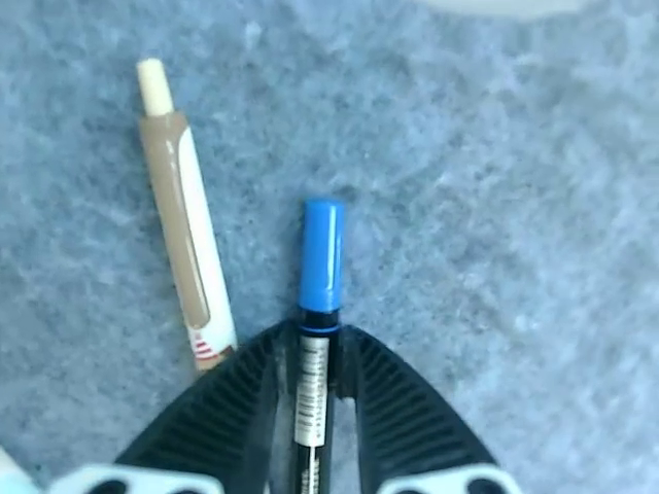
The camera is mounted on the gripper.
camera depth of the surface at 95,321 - 12.6 centimetres
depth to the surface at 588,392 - 13.8 centimetres
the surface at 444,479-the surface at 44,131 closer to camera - the surface at 444,479
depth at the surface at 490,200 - 12.5 centimetres
